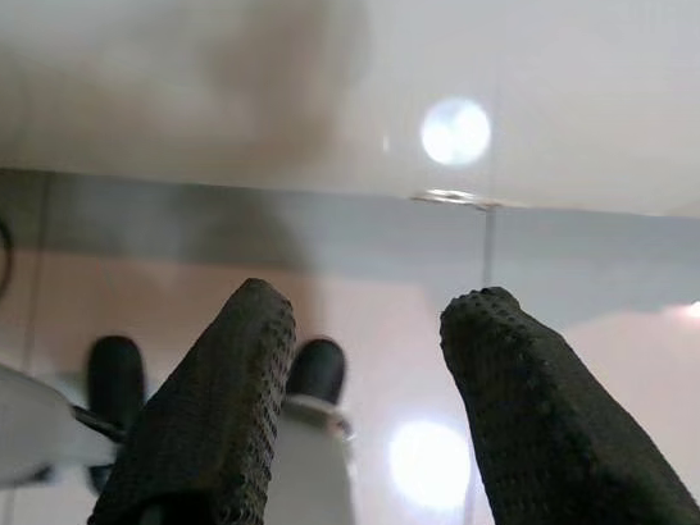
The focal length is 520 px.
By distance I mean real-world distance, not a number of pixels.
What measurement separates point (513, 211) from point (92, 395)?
52.0cm

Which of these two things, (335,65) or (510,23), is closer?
(510,23)

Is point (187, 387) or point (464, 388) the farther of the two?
point (464, 388)

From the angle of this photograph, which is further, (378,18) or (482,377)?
(378,18)

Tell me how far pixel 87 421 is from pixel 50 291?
0.249 metres

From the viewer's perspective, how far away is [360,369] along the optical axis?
591 millimetres

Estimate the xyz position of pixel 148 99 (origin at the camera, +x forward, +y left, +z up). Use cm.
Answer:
(34.8, 13.7, 11.1)

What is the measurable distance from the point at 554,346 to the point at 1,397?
38.2 cm

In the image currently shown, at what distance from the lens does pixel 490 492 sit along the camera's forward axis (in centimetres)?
8.1

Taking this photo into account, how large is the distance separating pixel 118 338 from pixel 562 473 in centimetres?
62.4

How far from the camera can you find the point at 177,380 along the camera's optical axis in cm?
6.8

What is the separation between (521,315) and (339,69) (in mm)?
230

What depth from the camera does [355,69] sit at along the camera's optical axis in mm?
279

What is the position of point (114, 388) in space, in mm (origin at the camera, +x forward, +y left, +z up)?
(567, 263, -141)

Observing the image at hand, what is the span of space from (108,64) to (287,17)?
135 mm

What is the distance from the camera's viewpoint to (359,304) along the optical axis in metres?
0.598

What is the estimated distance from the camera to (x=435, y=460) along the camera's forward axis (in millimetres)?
578

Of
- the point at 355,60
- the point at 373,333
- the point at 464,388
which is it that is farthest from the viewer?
the point at 373,333

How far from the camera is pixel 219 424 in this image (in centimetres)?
6.0

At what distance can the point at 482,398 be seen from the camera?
0.280ft

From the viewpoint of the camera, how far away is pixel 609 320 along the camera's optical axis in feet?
1.922

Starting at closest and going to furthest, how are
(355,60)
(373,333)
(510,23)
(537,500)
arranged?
(537,500) < (510,23) < (355,60) < (373,333)

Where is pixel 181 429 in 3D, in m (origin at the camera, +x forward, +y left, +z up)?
(0.059, 0.020, -0.020)
